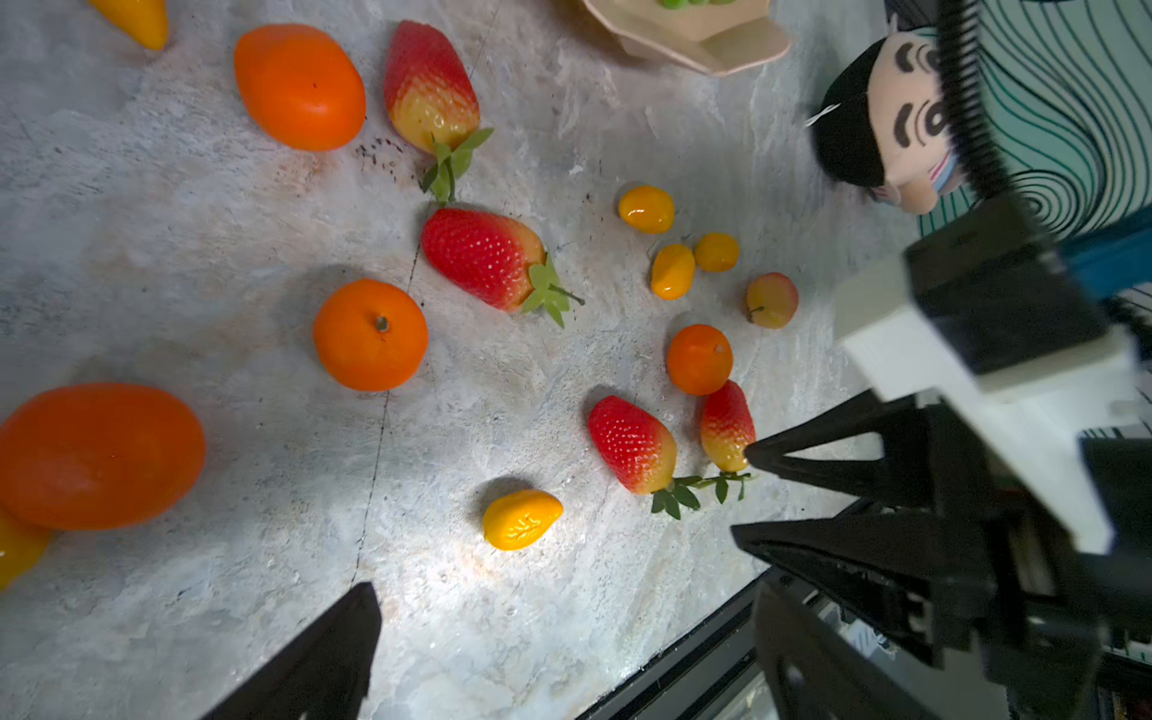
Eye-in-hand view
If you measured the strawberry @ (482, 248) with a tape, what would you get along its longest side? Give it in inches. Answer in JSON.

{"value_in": 3.0}

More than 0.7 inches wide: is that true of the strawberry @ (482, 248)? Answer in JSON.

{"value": true}

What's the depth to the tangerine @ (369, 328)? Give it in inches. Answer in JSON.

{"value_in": 6.0}

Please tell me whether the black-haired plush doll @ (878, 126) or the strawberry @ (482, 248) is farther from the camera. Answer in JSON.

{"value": "black-haired plush doll"}

